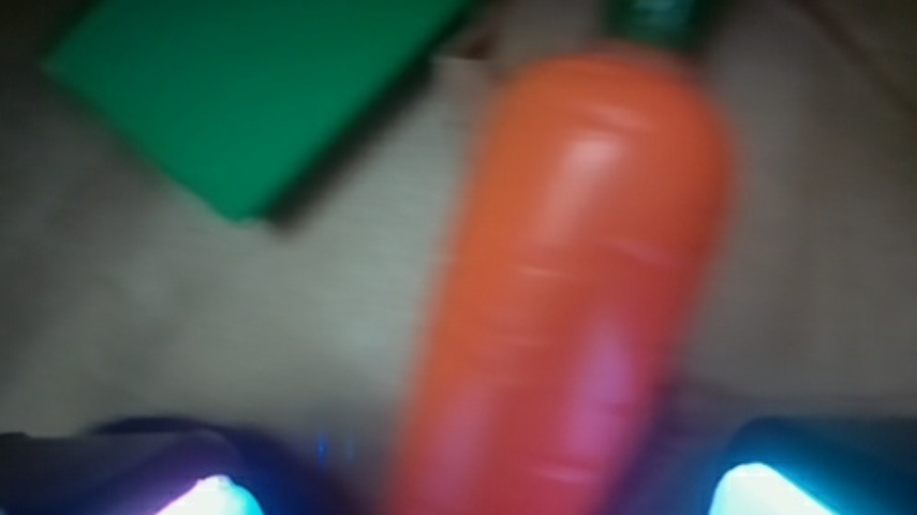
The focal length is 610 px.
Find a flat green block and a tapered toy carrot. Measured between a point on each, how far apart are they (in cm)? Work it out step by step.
Flat green block: at (301, 6), depth: about 7.3 cm
Tapered toy carrot: at (559, 368), depth: about 6.4 cm
Gap in the image plane: about 5.2 cm
Depth gap = 7.3 - 6.4 = 0.9 cm
Distance = sqrt(gap in the image plane^2 + depth gap^2) = sqrt(5.2^2 + 0.9^2) = 5.3 cm
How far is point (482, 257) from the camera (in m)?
0.066
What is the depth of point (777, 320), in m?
0.082
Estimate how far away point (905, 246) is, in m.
0.081
